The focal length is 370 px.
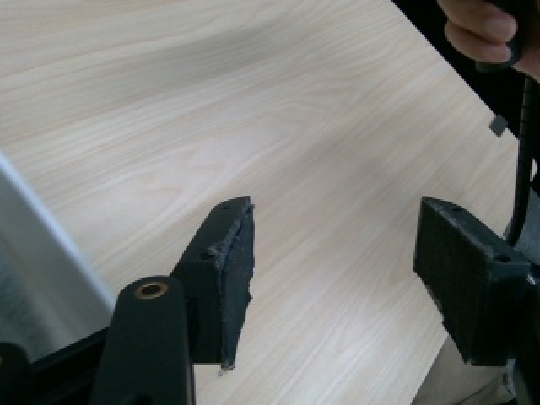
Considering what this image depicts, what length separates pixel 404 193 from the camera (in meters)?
0.36

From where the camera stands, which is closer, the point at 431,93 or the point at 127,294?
the point at 127,294

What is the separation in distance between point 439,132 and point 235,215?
0.41 metres

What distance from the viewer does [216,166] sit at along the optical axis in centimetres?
29.9

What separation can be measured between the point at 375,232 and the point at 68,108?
263 mm

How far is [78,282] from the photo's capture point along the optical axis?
0.514 ft

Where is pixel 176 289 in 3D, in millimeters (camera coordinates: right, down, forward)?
(-17, 16, 68)

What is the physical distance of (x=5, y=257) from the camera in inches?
8.42

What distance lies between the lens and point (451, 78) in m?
0.49

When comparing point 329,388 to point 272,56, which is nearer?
point 329,388

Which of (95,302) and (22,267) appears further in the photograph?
(22,267)

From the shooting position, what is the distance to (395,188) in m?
0.36

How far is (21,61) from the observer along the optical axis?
27.8cm

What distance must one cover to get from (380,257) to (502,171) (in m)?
0.25

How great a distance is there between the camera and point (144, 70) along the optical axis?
12.33 inches

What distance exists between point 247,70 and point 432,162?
0.743 ft

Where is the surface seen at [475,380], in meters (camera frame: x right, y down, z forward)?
(0.235, 0.205, 0.398)

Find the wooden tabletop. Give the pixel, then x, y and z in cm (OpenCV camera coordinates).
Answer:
(201, 102), at (-5.8, -8.6, 32.1)
